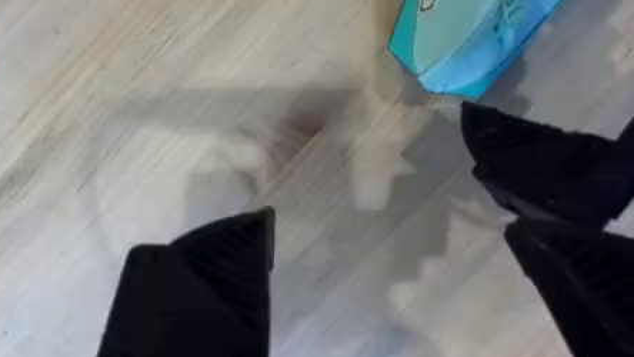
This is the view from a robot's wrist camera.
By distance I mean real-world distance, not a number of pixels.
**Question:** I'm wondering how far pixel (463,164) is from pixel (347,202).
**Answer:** ~9.0 centimetres.

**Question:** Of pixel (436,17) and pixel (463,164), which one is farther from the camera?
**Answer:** Pixel (463,164).

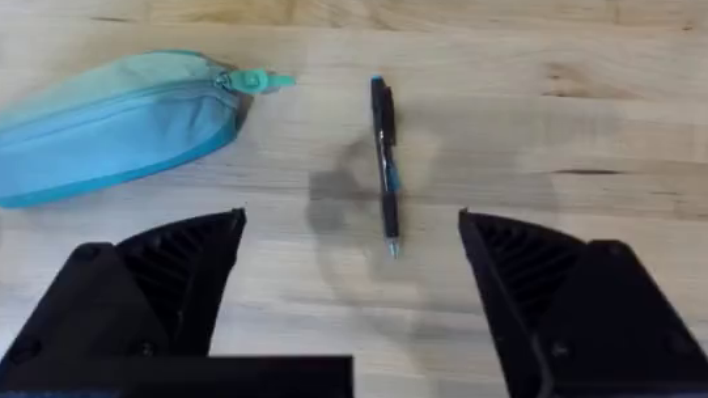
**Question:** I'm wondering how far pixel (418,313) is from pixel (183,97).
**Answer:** ~24.9 centimetres.

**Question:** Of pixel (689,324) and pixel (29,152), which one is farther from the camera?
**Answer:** Pixel (689,324).

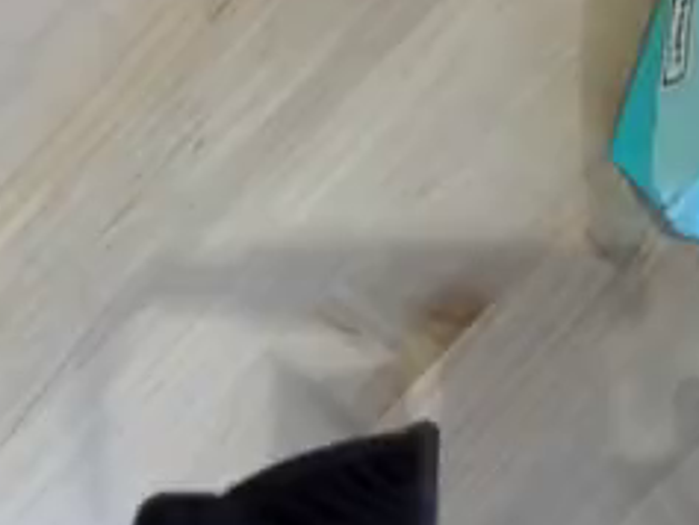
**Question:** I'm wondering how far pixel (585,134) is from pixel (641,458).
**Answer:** ~12.3 centimetres.

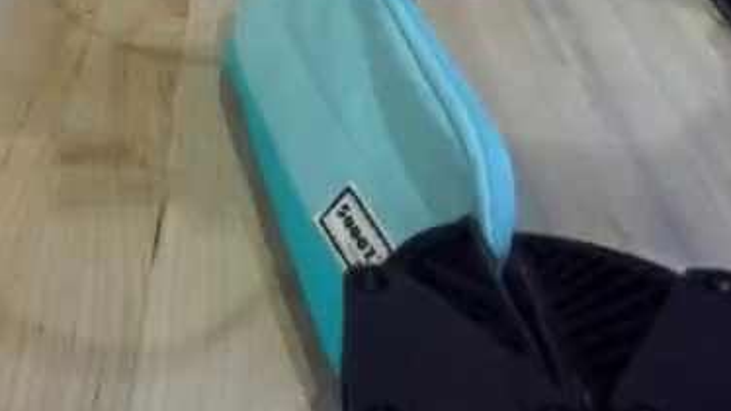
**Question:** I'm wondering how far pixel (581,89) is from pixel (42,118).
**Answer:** ~29.4 centimetres.

